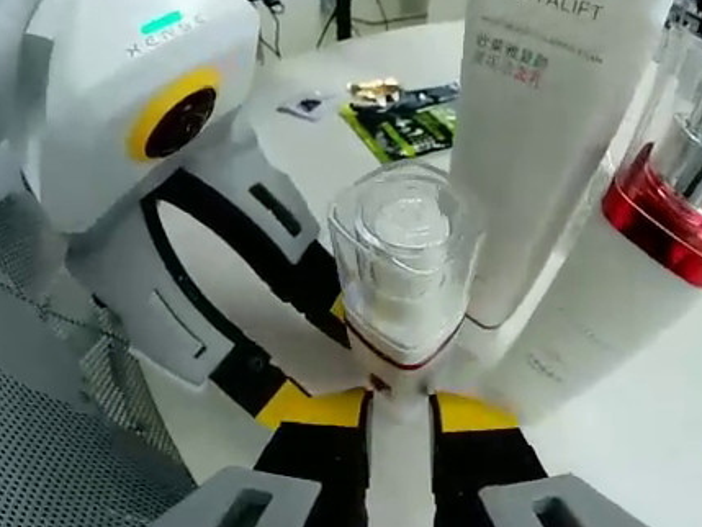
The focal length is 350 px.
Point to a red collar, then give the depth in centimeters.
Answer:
[673,208], 4.9 centimeters

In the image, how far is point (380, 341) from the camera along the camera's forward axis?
0.312 feet

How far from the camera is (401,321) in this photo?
8.4 centimetres

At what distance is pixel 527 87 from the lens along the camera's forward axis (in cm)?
7.2

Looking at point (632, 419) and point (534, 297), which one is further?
point (534, 297)

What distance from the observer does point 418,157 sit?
274 mm

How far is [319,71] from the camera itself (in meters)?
0.419

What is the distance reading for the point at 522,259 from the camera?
0.105 m

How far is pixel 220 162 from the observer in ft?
0.397

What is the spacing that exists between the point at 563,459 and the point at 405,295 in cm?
13.7

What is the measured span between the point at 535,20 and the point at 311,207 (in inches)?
7.97

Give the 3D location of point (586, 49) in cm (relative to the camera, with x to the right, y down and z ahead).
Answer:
(5.1, -4.8, 5.3)

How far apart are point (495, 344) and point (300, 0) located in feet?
6.558

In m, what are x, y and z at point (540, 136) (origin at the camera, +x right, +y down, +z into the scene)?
(0.049, -0.033, 0.076)

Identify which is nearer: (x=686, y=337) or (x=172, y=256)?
(x=172, y=256)

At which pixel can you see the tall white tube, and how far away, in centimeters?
(558, 69), 6.2 centimeters

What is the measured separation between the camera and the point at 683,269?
0.050 meters

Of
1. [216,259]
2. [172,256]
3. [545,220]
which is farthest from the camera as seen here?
[216,259]

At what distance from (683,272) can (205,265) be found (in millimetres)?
242

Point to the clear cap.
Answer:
(400, 257)
